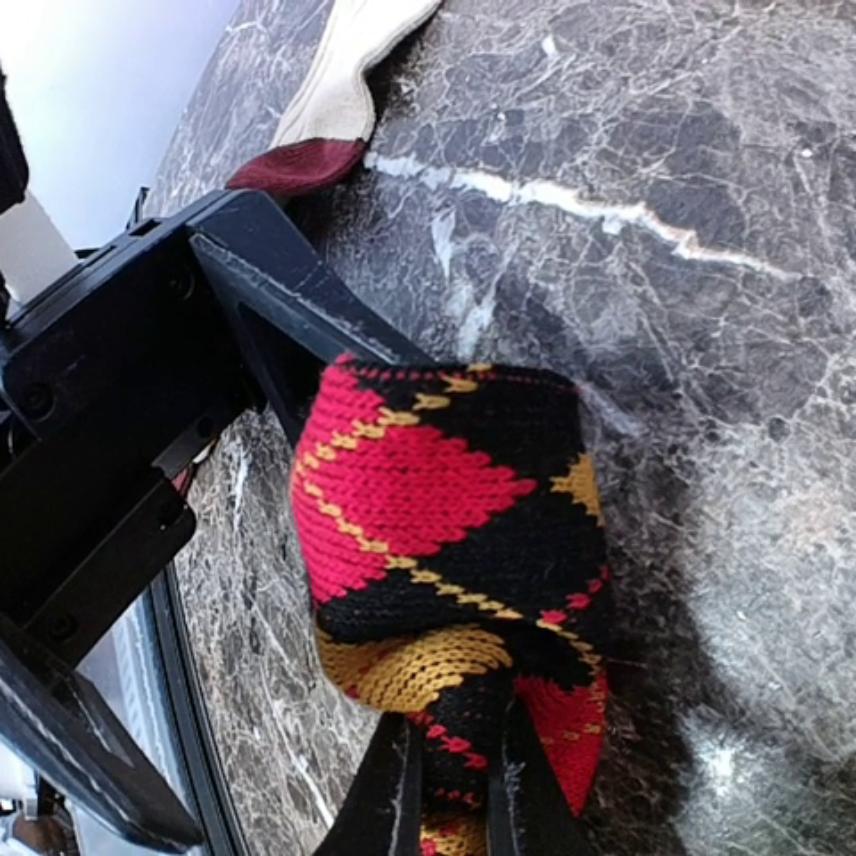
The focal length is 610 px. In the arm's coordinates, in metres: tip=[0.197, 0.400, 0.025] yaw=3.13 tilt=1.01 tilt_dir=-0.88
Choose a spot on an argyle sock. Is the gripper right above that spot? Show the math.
Argyle sock: at (443, 518)
Where the gripper would land: (527, 719)
Gap right in the image: about 0.021 m (measured in the arm's xy plane; from this camera angle, the point appears left of the landing spot)
Gap up in the image: about 0.034 m
Image right, in the arm's axes = (cos(yaw), sin(yaw)) = (cos(3.13), sin(3.13)) = (-1.000, 0.012)
Image up, in the arm's axes = (-sin(yaw), cos(yaw)) = (-0.012, -1.000)
Move = gap right * image right + gap up * image up = 0.021 * (-1.000, 0.012) + 0.034 * (-0.012, -1.000) = (-0.021, -0.034) m
Target = tip + move = (0.197, 0.400) + (-0.021, -0.034) = (0.176, 0.366) m
Length of the move = sqrt((-0.021)^2 + (-0.034)^2) = 0.040 m
Lined up (within 0.02 m)? 0.040 >= 0.02, so no
